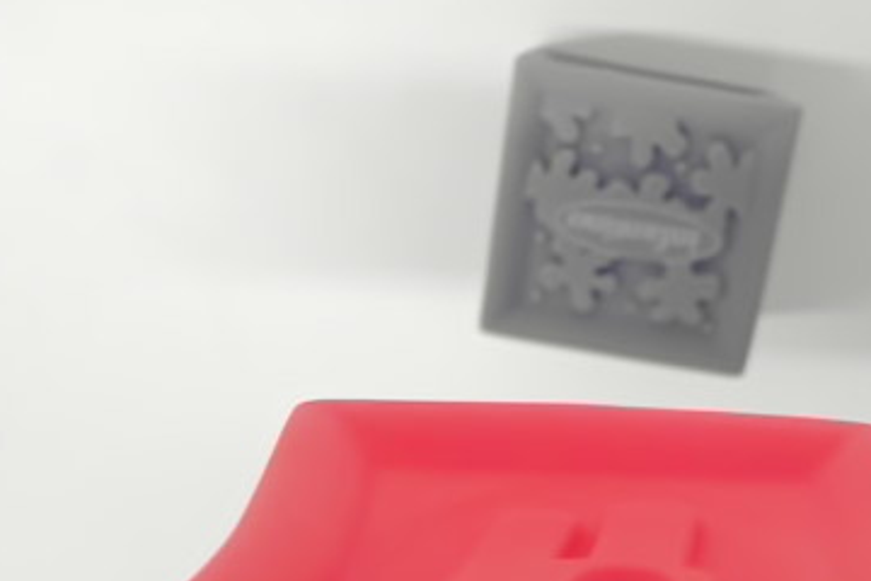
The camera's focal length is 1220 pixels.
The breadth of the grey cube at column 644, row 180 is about 0.054 meters.
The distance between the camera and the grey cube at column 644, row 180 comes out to 0.236 meters.
